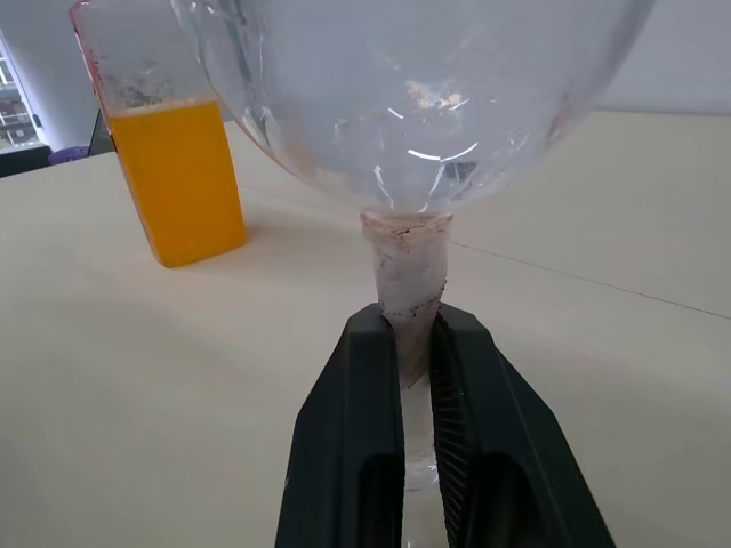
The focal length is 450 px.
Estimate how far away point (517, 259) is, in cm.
22.1
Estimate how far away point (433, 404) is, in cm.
8.5
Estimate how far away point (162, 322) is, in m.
0.204
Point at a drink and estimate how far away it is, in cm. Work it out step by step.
Position in the image: (197, 231)
Edge pixels: (160, 105), (200, 259)
Span in pixels = sqrt((200 - 160)^2 + (259 - 105)^2) = 159 px
Actual span: about 8.5 cm
Distance = focal length * actual span / span in pixels = 450 * 8.5 / 159 = 24.1 cm
